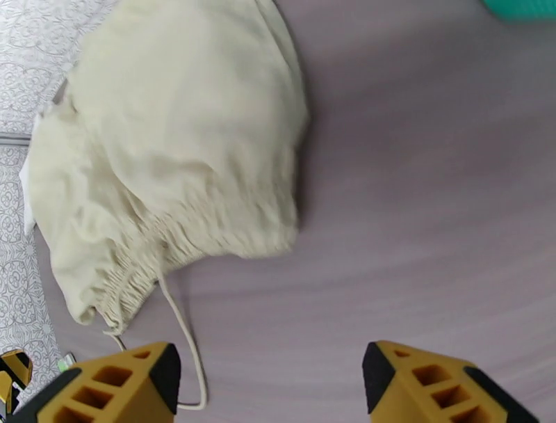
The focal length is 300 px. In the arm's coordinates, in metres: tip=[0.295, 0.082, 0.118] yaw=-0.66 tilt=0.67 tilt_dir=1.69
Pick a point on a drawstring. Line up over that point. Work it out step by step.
Drawstring: pixel (115, 334)
Spot straight below the gripper: (361, 286)
Gap right in the image ≈ -0.320 m
Gap up in the image ≈ -0.121 m
Image right, in the arm's axes = (cos(yaw), sin(yaw)) = (cos(-0.66), sin(-0.66)) = (0.790, -0.613)
Image up, in the arm's axes = (-sin(yaw), cos(yaw)) = (0.613, 0.790)
Move = gap right · image right + gap up · image up = -0.320 · (0.790, -0.613) + (-0.121) · (0.613, 0.790) = (-0.327, 0.101) m
New position = tip + move = (0.295, 0.082) + (-0.327, 0.101) = (-0.032, 0.183) m
Distance to move = √((-0.327)² + 0.101²) = 0.342 m
Already lined up (within 0.02 m)? 0.342 ≥ 0.02, so no
